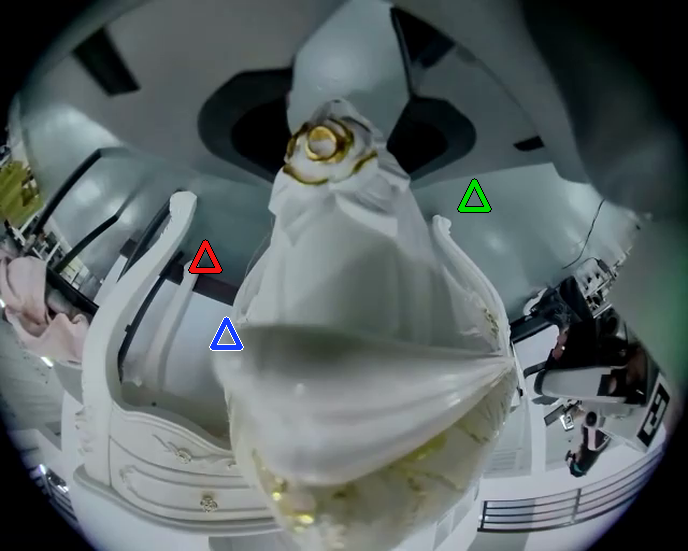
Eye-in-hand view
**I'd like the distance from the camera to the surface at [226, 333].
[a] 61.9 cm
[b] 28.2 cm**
[a]

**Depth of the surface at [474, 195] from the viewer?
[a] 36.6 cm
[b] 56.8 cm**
[a]

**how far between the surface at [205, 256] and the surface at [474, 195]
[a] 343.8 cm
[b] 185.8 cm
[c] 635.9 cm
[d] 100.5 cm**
[d]

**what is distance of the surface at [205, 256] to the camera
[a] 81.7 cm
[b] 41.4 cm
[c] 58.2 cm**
[c]

